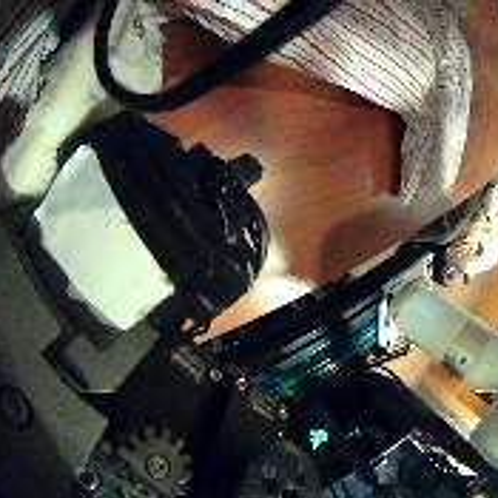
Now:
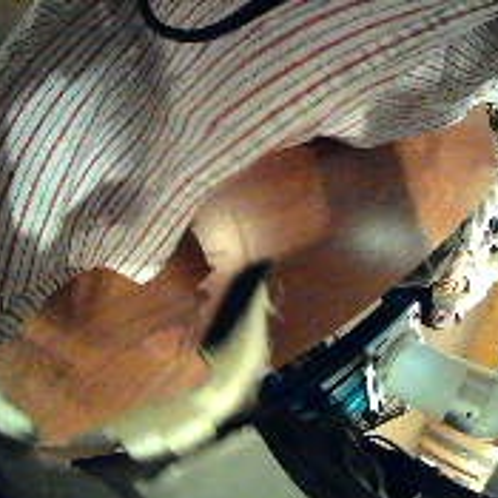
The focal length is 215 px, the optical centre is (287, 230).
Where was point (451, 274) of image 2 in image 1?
[466, 236]
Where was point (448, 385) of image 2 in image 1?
[448, 330]
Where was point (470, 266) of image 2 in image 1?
[486, 232]
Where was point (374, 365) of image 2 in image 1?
[387, 302]
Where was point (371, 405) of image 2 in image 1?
[380, 341]
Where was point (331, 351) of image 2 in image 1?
[351, 287]
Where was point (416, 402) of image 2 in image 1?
[419, 340]
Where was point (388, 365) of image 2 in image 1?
[399, 303]
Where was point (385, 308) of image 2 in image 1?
[402, 256]
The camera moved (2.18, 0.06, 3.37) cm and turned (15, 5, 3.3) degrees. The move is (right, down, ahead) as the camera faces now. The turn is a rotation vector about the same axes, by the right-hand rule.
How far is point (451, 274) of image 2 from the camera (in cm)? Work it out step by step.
In image 1: (466, 236)
Lens distortion: too large to triangulate
Estimated depth: about 64.3 cm
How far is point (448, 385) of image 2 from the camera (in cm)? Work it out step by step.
In image 1: (448, 330)
Lens distortion: too large to triangulate
Estimated depth: about 18.9 cm
